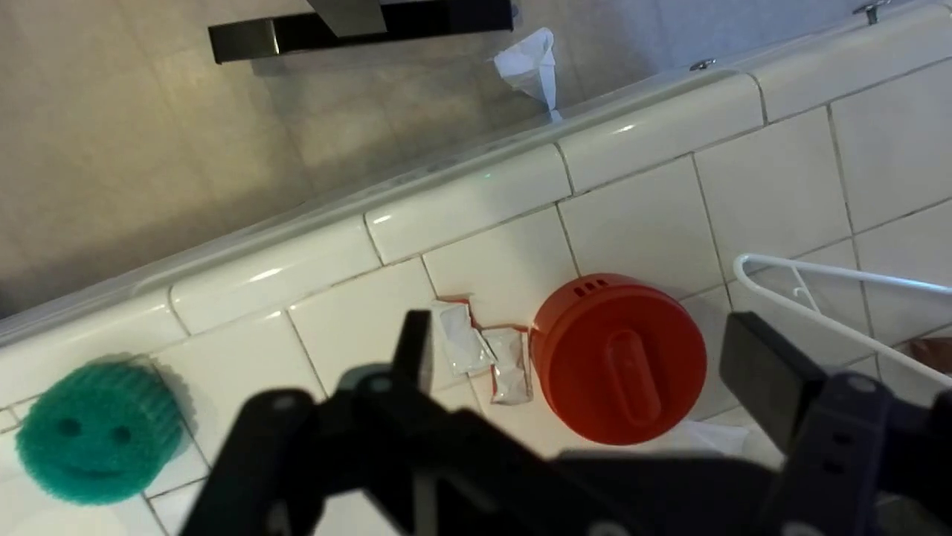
<question>width of the round red lidded container (centimetres)?</question>
<answer>11.8</answer>
<question>Please tell me the depth of the round red lidded container as seen from the camera. Give it in centimetres.</question>
<answer>37.7</answer>
<question>Estimate the real-world distance between the round red lidded container at (622, 365) and the green scrubber at (100, 435). Give it in centimetres.</question>
<answer>36.8</answer>
<question>Distance of the green scrubber from the lens (centimetres)?</question>
<answer>38.2</answer>
